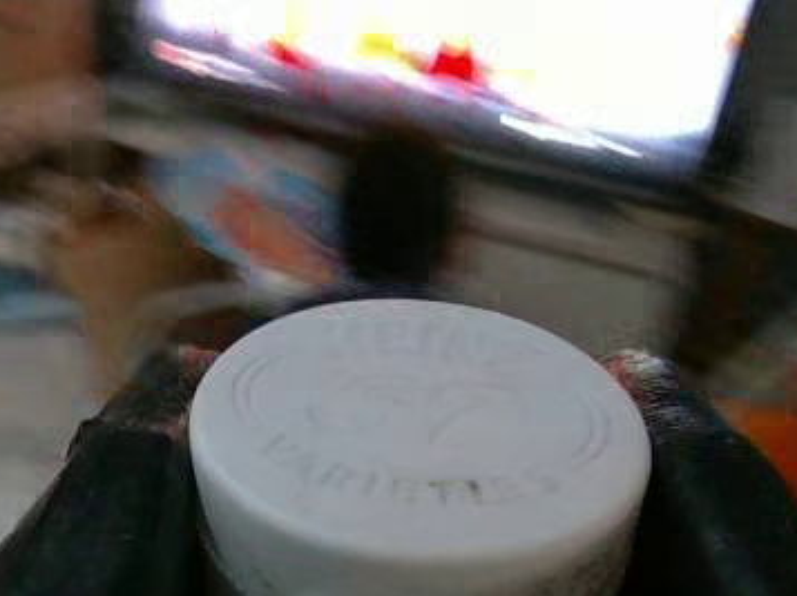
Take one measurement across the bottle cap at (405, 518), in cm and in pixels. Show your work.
Actual size ≈ 3.1 cm
Endpoints: (206, 518), (635, 518)
Size in pixels = 635 − 206 = 429 px
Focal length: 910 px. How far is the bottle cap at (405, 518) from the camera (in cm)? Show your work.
Depth = focal length × actual size / size in pixels = 910 × 3.1 / 429 = 6.6 cm
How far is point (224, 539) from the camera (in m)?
0.066
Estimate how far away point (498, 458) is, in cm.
6.8
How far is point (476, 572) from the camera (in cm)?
6.0
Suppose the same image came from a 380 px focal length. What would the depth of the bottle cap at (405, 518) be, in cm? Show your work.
Depth = focal length × actual size / size in pixels = 380 × 3.1 / 429 = 2.7 cm
